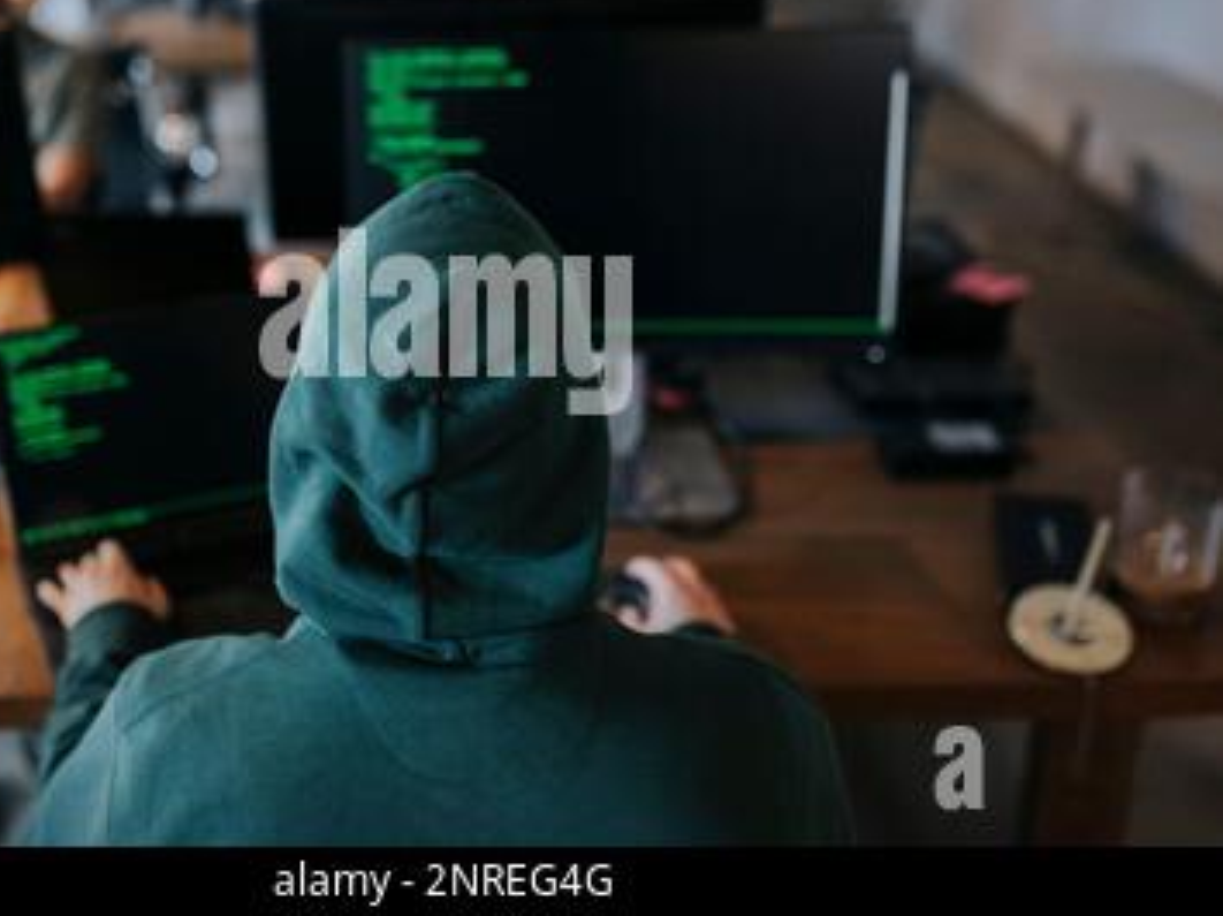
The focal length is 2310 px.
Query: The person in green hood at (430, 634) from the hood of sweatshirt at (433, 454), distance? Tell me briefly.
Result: They're about 0.12 metres apart.
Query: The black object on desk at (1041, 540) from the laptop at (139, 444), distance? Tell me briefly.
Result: They're about 0.80 metres apart.
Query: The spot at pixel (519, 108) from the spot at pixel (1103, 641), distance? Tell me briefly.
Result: They're about 0.71 metres apart.
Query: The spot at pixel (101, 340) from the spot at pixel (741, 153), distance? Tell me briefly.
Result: They're about 0.62 metres apart.
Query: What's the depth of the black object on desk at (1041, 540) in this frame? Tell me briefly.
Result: 2.05 metres, roughly.
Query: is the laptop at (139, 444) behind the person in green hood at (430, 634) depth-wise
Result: Yep
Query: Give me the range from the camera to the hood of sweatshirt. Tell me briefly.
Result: Maybe 1.45 metres.
